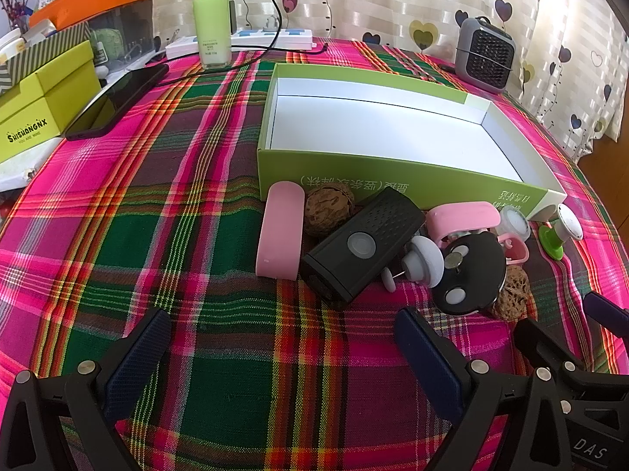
What distance separates the green box from the camera? No need to be exact.
=> 0.13 m
which one is more distant the power strip or the pink case
=> the power strip
Next, the distance between the green box @ column 369, row 165 and the power strip @ column 239, row 42. No need to be exact.
=> 0.37 m
What's the grasp width for the pink case? No need to be exact.
=> 0.02 m
distance camera the phone
No need to be exact.
=> 0.24 m
Depth estimate for the green bottle, please. No need to be exact.
=> 0.25 m
